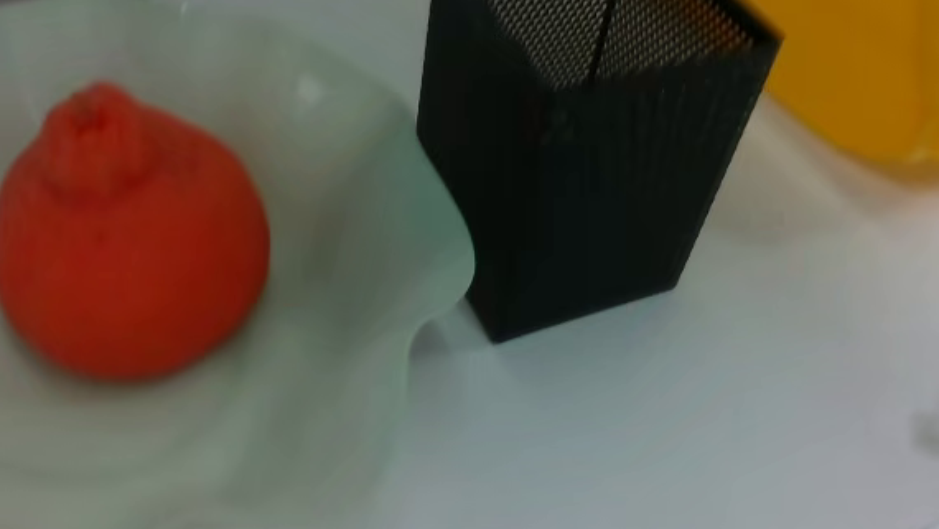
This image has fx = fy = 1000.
Measured across, the orange comes to 3.1 inches.
The distance from the camera to the pale green fruit plate comes out to 11.2 inches.
